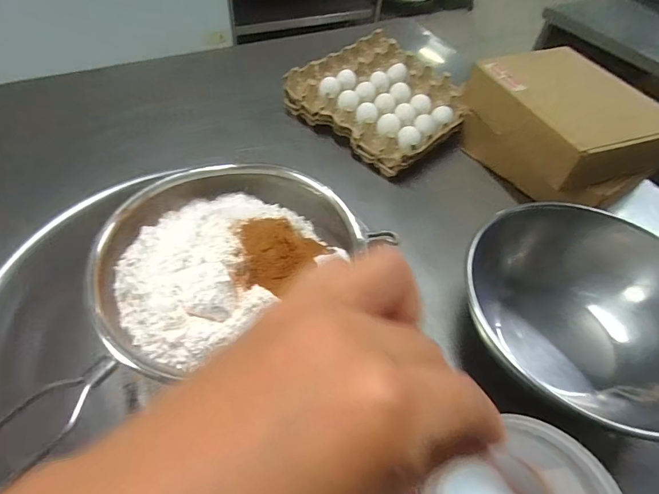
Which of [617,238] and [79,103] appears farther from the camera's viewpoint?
[79,103]

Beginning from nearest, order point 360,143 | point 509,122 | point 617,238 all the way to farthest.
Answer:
point 617,238
point 509,122
point 360,143

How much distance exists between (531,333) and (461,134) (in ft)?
1.27

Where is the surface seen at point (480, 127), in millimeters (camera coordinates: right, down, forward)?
(264, -209, 661)

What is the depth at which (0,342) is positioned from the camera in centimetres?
25.4

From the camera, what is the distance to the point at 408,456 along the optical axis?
8.6 centimetres

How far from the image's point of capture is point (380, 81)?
2.386ft

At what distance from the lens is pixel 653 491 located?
39.5cm

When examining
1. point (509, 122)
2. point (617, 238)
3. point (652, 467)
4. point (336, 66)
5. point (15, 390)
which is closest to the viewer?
point (15, 390)

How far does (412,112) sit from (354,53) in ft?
0.76

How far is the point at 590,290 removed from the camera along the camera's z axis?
1.609ft

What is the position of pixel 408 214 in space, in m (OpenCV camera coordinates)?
(0.129, -0.053, 0.619)

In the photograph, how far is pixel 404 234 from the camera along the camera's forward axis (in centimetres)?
60.9

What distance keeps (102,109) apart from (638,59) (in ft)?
4.98

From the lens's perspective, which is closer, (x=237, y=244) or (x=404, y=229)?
(x=237, y=244)

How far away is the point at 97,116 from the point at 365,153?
652mm

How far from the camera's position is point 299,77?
2.388 feet

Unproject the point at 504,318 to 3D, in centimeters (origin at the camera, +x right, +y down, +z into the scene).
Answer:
(22.6, 9.2, 48.9)

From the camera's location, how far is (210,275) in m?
0.25

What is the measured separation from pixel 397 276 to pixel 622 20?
1889 millimetres

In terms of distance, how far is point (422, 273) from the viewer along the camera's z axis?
0.57 metres

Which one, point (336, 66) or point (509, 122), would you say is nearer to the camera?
point (509, 122)

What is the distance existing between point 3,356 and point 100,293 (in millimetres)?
76
